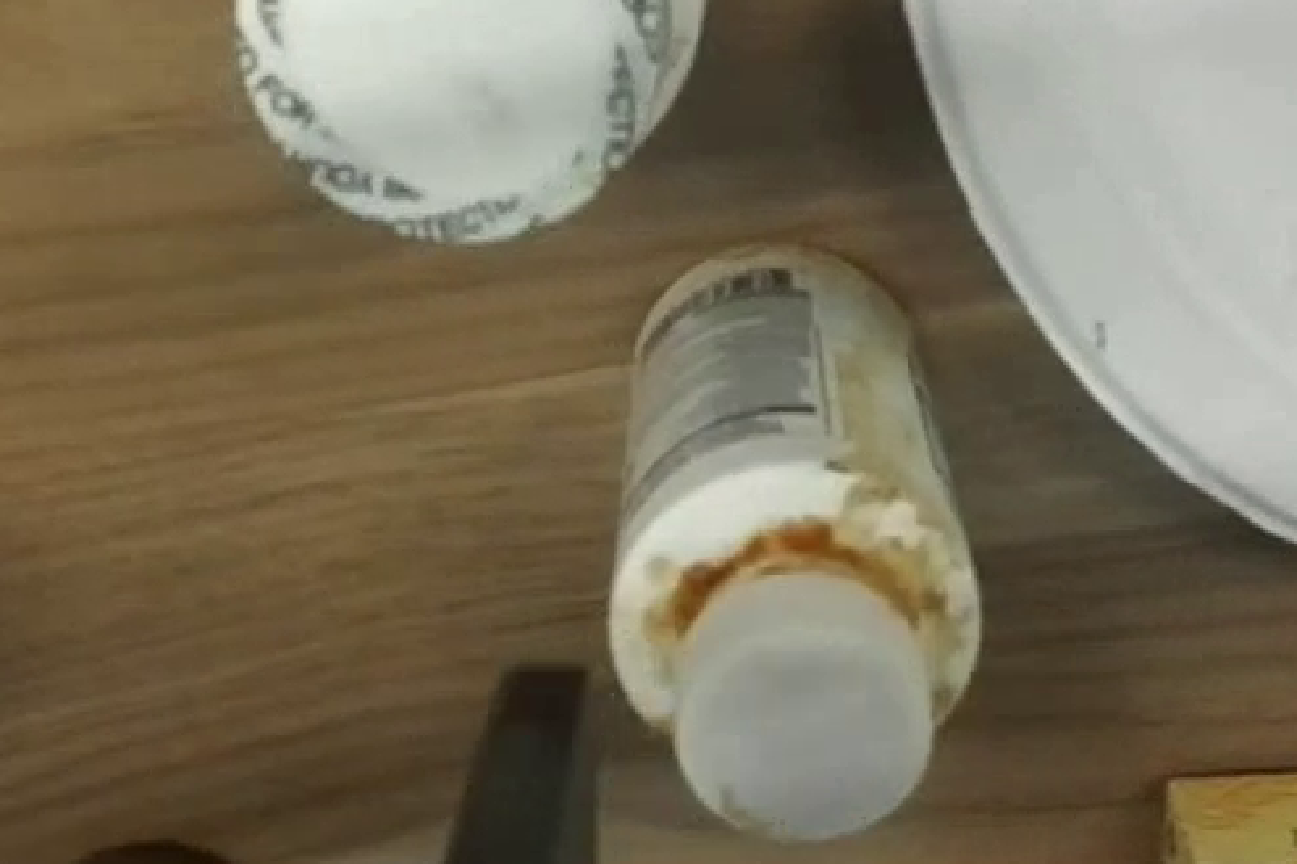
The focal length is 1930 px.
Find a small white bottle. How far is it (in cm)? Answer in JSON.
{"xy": [794, 563], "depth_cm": 19.4}
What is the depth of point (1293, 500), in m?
0.266
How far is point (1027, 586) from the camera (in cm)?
29.7
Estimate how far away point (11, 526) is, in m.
0.294
